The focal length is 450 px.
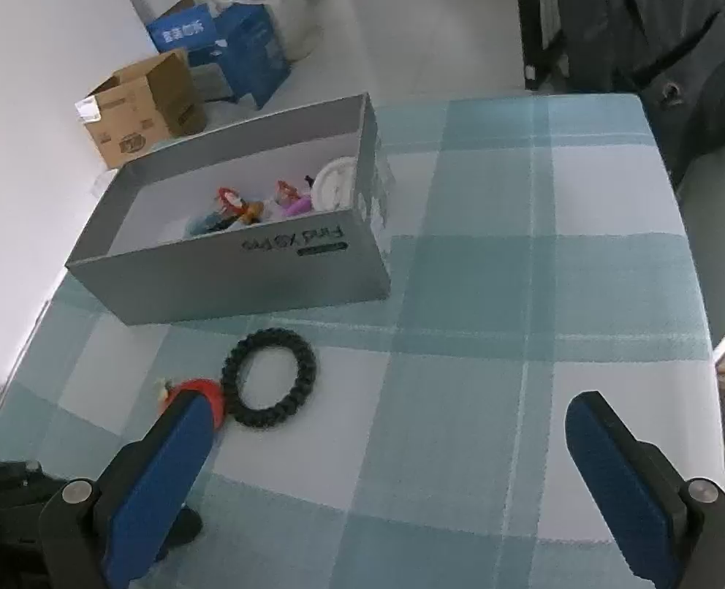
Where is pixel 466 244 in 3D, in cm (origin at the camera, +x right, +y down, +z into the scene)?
(5.4, -2.6, 22.9)

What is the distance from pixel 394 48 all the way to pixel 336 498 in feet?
4.624

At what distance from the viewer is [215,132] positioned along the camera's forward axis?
25.8 centimetres

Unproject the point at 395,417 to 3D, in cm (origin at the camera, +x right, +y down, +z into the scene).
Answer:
(1.3, 5.2, 18.7)

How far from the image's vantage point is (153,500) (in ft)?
0.254

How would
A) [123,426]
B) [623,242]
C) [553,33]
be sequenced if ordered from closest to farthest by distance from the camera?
[623,242], [123,426], [553,33]

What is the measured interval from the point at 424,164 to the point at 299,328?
13.1cm

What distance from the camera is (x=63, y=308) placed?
0.303m

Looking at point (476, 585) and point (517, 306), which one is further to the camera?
point (517, 306)

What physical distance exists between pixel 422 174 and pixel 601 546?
226 mm

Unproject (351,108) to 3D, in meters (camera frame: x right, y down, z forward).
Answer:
(-0.007, -0.105, 0.239)

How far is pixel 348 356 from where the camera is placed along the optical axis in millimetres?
211

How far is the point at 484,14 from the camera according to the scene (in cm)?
129.1

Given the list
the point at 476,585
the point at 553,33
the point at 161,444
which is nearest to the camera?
the point at 161,444

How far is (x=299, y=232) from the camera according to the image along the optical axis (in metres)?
0.189

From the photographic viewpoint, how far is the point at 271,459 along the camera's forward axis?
191 mm

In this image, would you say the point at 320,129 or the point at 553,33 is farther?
the point at 553,33

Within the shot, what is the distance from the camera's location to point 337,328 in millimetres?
223

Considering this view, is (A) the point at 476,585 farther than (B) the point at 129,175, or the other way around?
(B) the point at 129,175

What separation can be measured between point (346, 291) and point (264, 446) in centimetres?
8.4

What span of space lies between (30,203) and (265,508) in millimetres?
1065

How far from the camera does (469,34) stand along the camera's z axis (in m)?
1.224

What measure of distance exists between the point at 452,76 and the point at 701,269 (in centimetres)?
90.5
